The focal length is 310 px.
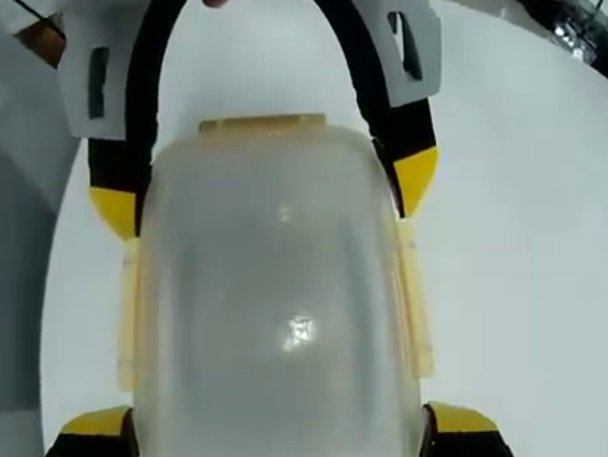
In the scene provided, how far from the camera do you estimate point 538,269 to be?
202 mm

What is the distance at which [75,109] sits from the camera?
8.3cm

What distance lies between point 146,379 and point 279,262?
3.25 inches

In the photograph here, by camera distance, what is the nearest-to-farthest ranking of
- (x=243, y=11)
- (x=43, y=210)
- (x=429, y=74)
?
1. (x=429, y=74)
2. (x=43, y=210)
3. (x=243, y=11)

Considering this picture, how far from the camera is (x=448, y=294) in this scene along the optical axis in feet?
0.619

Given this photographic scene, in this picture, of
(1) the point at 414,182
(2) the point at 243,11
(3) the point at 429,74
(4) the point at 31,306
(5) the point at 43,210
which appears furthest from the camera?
(2) the point at 243,11

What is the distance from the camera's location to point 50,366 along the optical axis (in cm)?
14.8

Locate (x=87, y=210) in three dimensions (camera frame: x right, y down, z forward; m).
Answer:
(-0.167, -0.018, 0.200)

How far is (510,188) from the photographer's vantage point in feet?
0.763

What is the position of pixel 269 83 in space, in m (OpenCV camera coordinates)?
(-0.029, -0.134, 0.263)

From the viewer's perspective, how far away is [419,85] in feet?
0.317

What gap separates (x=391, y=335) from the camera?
0.429 ft

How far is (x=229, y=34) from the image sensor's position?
303mm

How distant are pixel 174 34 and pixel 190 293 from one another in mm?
340

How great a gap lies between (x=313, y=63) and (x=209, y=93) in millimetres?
105

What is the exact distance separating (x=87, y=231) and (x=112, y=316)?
0.072 m

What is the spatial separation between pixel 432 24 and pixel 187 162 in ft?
0.439

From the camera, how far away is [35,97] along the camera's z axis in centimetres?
20.3

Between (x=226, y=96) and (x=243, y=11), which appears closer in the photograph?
(x=226, y=96)

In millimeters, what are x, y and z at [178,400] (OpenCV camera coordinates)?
(-54, 74, 113)

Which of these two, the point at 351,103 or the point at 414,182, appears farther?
the point at 351,103

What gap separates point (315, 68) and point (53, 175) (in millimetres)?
272

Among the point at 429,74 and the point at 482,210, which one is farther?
the point at 482,210
